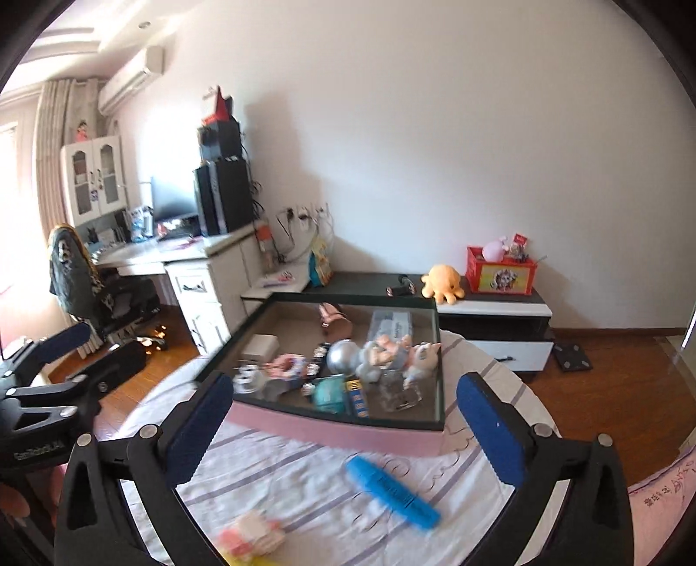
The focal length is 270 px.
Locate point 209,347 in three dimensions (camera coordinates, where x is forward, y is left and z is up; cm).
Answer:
(128.9, 70.8, -25.9)

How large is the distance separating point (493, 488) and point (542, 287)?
1497 mm

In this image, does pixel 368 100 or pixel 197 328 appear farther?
pixel 197 328

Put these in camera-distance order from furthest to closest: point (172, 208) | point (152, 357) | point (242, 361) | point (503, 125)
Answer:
point (152, 357) → point (172, 208) → point (503, 125) → point (242, 361)

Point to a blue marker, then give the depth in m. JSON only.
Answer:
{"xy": [392, 494], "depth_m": 0.185}

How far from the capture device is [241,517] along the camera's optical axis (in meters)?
0.173

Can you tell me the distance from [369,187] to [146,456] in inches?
53.82

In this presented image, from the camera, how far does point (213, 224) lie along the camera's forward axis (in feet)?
3.858

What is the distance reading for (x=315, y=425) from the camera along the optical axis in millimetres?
237

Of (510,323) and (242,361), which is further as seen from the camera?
(510,323)

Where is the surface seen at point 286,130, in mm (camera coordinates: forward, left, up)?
(1208, 305, 896)

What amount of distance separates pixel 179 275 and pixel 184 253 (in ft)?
0.422

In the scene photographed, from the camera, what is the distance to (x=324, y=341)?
0.415 meters

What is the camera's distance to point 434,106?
3.283 feet

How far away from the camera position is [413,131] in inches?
42.66

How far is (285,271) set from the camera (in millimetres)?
1416

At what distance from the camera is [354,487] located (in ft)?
0.679

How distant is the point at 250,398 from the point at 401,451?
0.162 metres
